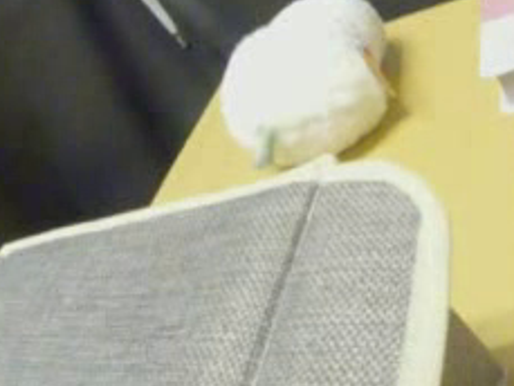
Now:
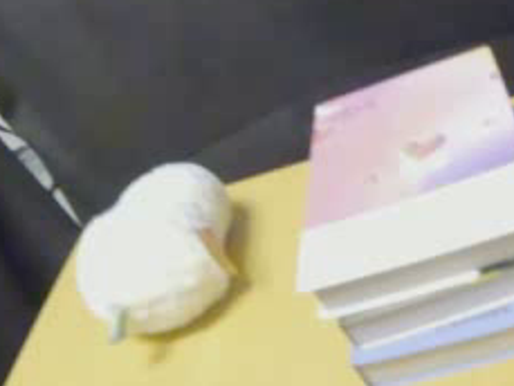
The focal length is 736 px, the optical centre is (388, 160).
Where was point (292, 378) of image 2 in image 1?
[463, 197]
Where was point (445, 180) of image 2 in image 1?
out of view
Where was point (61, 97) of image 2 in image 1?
out of view
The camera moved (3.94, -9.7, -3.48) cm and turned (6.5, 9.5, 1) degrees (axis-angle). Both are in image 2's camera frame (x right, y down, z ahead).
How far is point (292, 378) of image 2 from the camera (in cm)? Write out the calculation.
In image 1: (463, 197)
Lens distortion: too large to triangulate
Depth by eye: about 50.2 cm
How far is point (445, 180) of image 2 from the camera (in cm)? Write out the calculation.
In image 1: out of view, so can't triangulate
Depth by eye: about 46.9 cm
